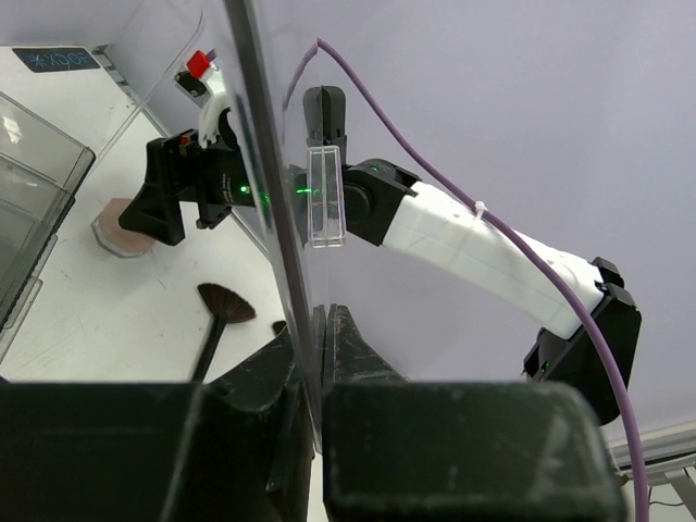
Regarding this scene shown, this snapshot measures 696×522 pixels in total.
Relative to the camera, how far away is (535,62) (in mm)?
514

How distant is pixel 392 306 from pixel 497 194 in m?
0.26

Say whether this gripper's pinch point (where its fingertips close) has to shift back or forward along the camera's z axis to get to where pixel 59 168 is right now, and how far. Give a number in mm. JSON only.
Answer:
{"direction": "forward", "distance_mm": 150}

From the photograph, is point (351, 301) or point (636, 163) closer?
point (636, 163)

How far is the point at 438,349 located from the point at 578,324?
411 mm

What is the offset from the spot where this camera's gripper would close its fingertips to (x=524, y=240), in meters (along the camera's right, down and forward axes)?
(0.156, -0.037, 0.198)

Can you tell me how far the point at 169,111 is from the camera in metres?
0.68

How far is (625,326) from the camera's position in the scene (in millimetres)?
335

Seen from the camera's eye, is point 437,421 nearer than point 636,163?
Yes

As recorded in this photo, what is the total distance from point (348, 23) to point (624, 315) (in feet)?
1.55

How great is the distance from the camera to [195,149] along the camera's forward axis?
0.40 meters

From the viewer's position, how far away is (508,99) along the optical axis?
1.777 ft

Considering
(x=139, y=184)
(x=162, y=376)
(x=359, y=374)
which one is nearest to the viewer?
(x=359, y=374)

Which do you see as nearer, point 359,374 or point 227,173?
point 359,374

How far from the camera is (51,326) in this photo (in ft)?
1.27

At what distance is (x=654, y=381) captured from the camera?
0.66 meters

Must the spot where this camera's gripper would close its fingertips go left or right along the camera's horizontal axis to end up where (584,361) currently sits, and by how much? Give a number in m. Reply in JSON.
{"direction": "right", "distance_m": 0.206}

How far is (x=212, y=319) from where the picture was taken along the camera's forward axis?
21.02 inches

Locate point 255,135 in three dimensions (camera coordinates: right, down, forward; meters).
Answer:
(-0.012, -0.019, 0.061)

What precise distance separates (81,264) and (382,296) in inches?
17.91

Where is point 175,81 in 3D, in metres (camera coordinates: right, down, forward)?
(-0.150, -0.169, 0.388)

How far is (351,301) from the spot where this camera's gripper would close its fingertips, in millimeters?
606

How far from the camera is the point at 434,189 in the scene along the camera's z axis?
378 millimetres

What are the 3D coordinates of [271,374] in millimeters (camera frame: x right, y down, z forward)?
(-13, 21, 84)

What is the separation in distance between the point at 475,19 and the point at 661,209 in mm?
341

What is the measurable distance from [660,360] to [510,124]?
42.8cm

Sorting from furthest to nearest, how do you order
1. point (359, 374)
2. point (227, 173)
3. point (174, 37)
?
point (174, 37) → point (227, 173) → point (359, 374)
